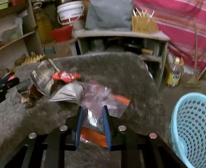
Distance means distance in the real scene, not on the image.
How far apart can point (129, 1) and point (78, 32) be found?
58.6 cm

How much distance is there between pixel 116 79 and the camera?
0.34m

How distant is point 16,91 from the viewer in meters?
0.33

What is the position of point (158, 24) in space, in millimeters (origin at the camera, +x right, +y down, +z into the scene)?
(610, -615, 837)

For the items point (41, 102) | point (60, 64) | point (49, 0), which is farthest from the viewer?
point (49, 0)

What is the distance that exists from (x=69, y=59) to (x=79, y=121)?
0.46 metres

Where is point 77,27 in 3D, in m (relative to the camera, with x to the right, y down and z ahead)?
(-0.251, -0.589, 0.940)

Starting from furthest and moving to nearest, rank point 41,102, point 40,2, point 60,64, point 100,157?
point 40,2 > point 60,64 > point 41,102 > point 100,157

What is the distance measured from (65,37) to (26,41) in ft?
1.54

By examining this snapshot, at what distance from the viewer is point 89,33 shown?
0.79m

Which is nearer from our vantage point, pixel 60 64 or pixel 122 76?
pixel 122 76

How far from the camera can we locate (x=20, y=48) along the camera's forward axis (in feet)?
2.56

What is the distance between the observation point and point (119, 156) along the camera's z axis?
15.4 cm

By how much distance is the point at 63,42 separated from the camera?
31.12 inches

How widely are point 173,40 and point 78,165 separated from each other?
1295 millimetres

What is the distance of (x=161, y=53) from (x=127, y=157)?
858 mm

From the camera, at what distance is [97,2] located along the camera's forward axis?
26.60 inches

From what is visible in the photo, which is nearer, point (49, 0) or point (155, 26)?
point (155, 26)

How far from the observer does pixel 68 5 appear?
75.1 cm

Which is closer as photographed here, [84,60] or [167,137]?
[167,137]

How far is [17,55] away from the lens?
75.8 cm

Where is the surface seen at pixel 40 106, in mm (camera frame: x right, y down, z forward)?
(-190, 70, 268)

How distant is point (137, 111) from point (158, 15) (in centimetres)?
106.4
